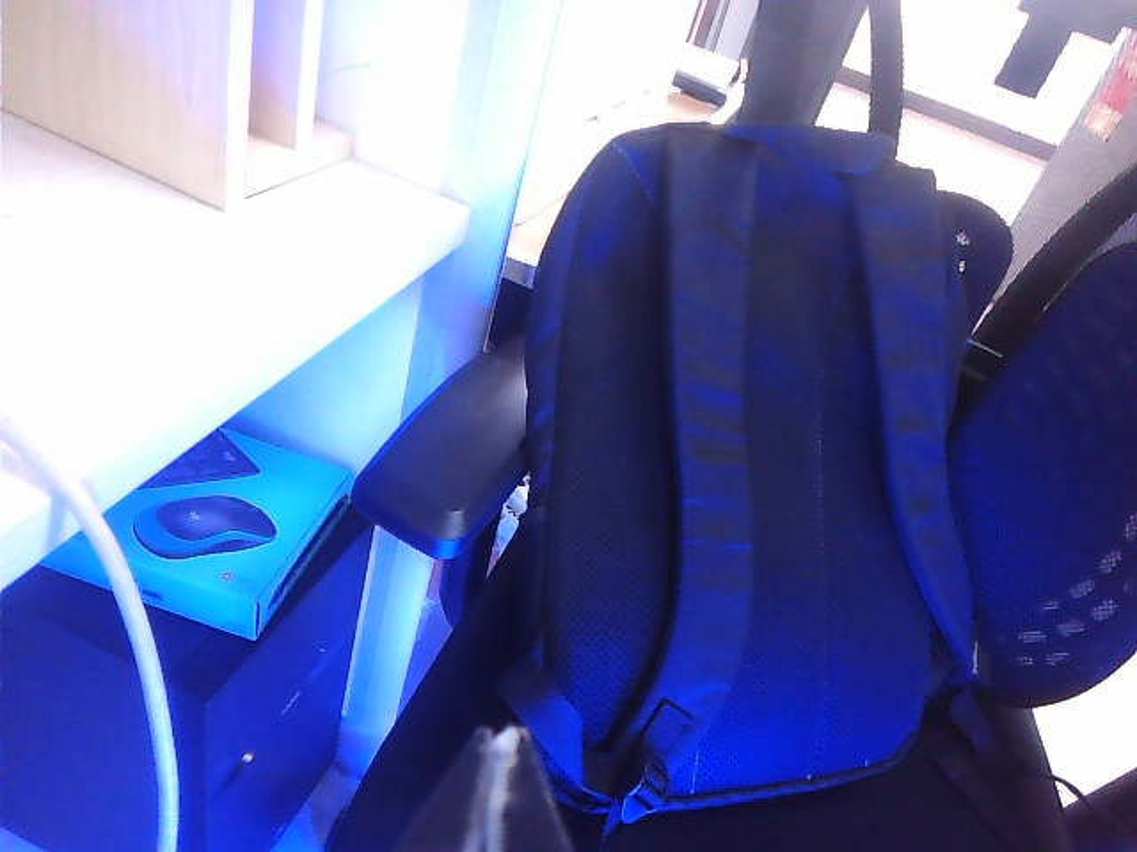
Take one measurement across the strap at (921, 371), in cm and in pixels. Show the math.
Physical size ≈ 36.1 cm
Edges: (895, 163), (960, 669)
Apparent size = √((960 − 895)² + (669 − 163)²) = 510 px
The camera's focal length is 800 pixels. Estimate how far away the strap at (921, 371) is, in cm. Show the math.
Distance from the camera = focal length × physical size / apparent size = 800 × 36.1 / 510 = 56.6 cm
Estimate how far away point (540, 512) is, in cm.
49.6
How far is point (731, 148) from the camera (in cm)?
50.7
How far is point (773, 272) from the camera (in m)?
0.54
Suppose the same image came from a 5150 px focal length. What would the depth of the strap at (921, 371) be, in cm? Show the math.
Distance from the camera = focal length × physical size / apparent size = 5150 × 36.1 / 510 = 364.5 cm
